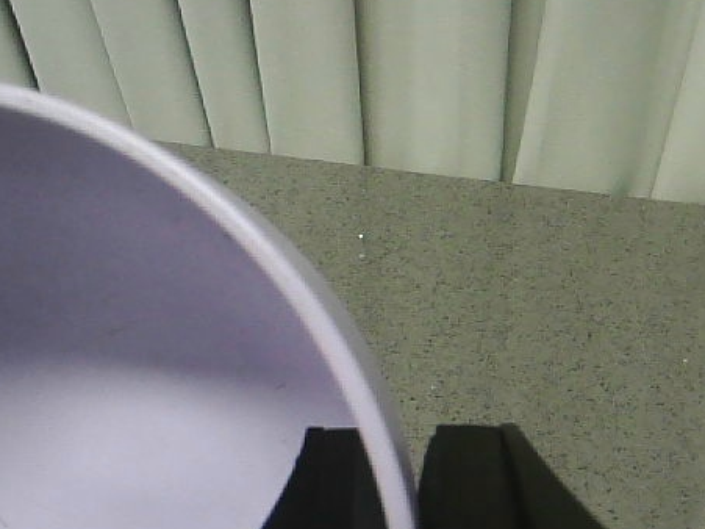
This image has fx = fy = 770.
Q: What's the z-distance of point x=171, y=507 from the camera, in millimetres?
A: Its depth is about 156 millimetres.
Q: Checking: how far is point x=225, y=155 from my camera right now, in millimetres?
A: About 766 millimetres.
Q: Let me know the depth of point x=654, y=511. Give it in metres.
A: The depth is 0.434 metres.
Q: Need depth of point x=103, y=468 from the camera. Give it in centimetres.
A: 15.8 centimetres.
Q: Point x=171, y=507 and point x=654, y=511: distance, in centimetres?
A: approx 36.0 centimetres
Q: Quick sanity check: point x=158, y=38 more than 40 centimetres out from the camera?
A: Yep
